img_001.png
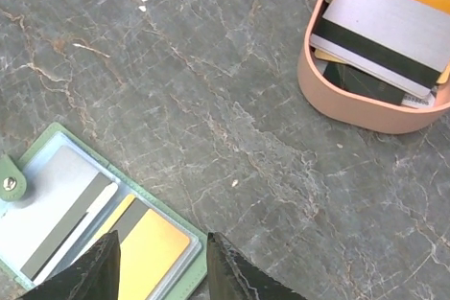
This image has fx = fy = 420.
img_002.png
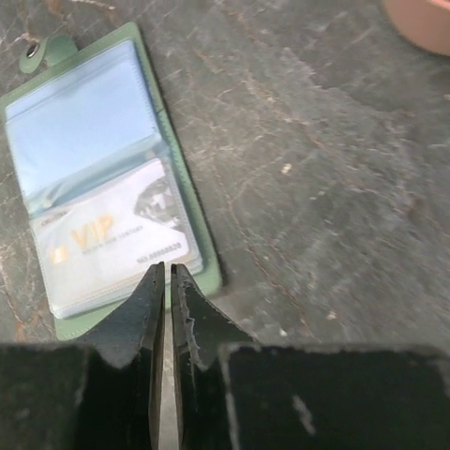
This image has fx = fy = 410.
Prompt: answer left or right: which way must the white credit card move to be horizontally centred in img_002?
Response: Right

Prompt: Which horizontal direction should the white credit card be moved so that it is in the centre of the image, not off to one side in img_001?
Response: Left

